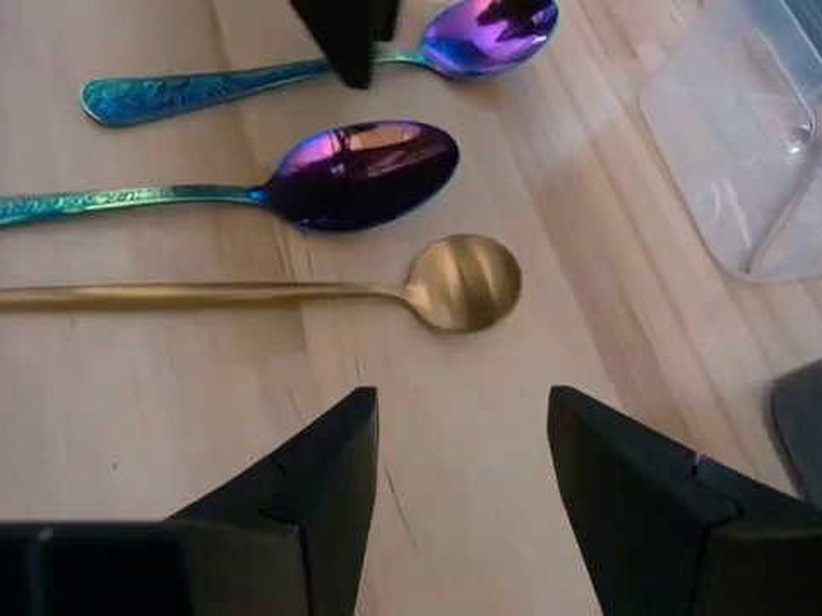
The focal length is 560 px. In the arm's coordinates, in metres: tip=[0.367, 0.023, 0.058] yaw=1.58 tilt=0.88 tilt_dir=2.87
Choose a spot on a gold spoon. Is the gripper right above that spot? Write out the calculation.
Gold spoon: pixel (463, 288)
Where the gripper would land: (380, 471)
Error right in the image ~ 0.022 m
Error up in the image ~ 0.059 m
Image right, in the arm's axes = (cos(yaw), sin(yaw)) = (cos(1.58), sin(1.58)) = (-0.009, 1.000)
Image up, in the arm's axes = (-sin(yaw), cos(yaw)) = (-1.000, -0.009)
Move = error right * image right + error up * image up = 0.022 * (-0.009, 1.000) + 0.059 * (-1.000, -0.009) = (-0.059, 0.021) m
Target = tip + move = (0.367, 0.023) + (-0.059, 0.021) = (0.308, 0.044) m
Length of the move = sqrt((-0.059)**2 + 0.021**2) = 0.063 m
Lined up (within 0.02 m)? 0.063 >= 0.02, so no
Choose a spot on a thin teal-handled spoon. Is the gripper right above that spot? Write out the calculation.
Thin teal-handled spoon: pixel (485, 35)
Where the gripper would land: (380, 471)
Error right in the image ~ 0.035 m
Error up in the image ~ 0.186 m
Image right, in the arm's axes = (cos(yaw), sin(yaw)) = (cos(1.58), sin(1.58)) = (-0.009, 1.000)
Image up, in the arm's axes = (-sin(yaw), cos(yaw)) = (-1.000, -0.009)
Move = error right * image right + error up * image up = 0.035 * (-0.009, 1.000) + 0.186 * (-1.000, -0.009) = (-0.186, 0.033) m
Target = tip + move = (0.367, 0.023) + (-0.186, 0.033) = (0.181, 0.056) m
Length of the move = sqrt((-0.186)**2 + 0.033**2) = 0.189 m
Lined up (within 0.02 m)? 0.189 >= 0.02, so no
